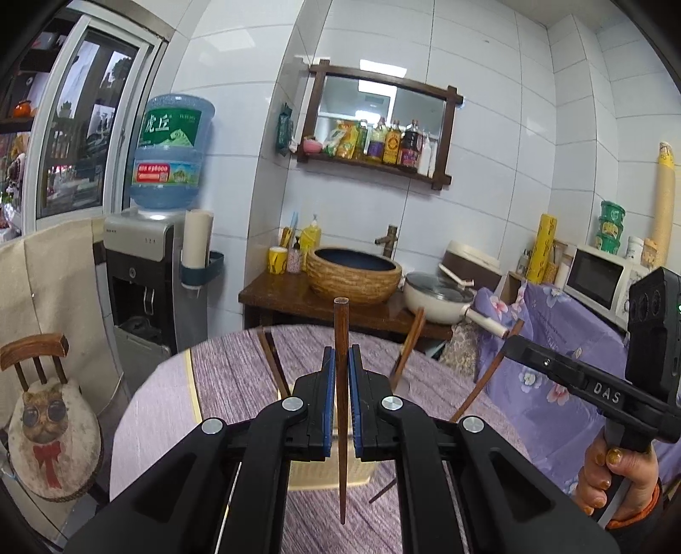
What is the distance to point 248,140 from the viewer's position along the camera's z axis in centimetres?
75.9

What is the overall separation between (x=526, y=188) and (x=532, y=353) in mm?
1438

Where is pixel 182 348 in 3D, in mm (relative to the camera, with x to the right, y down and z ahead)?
(-571, 223, 797)

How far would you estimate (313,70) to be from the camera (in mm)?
951

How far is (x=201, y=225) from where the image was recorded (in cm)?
65.5

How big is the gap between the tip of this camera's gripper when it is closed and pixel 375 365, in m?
0.516

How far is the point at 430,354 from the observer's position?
0.930 metres

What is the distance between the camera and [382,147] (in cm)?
103.2

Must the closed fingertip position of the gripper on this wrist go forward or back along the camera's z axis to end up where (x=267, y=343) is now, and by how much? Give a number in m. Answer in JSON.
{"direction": "forward", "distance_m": 0.126}

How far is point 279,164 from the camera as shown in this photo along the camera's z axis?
1.009 meters

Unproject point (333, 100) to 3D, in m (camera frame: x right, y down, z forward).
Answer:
(-0.037, -0.905, 1.040)

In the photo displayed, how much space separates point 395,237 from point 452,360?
593 mm

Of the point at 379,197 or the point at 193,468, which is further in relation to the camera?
the point at 379,197

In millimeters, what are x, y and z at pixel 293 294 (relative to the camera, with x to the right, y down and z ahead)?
(-176, 29, 950)

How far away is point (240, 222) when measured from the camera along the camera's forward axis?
2.805ft

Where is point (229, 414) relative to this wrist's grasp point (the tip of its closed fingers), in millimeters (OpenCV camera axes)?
(-192, 184, 250)

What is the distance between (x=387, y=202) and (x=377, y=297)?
0.520 metres

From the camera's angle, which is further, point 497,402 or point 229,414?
point 497,402

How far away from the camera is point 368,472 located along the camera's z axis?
0.964ft

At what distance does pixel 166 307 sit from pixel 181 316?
91 millimetres

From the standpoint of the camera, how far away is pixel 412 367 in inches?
24.75

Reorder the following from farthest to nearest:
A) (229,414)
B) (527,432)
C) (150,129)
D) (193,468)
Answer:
1. (527,432)
2. (150,129)
3. (229,414)
4. (193,468)

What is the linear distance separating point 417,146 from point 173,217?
3.283ft

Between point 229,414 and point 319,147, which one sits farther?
point 319,147

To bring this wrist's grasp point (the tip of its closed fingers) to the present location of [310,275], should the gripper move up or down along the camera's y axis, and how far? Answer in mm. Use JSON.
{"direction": "up", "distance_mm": 76}

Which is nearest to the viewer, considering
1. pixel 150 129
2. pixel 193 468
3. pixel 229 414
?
pixel 193 468

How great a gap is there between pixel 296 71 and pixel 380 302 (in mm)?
1041
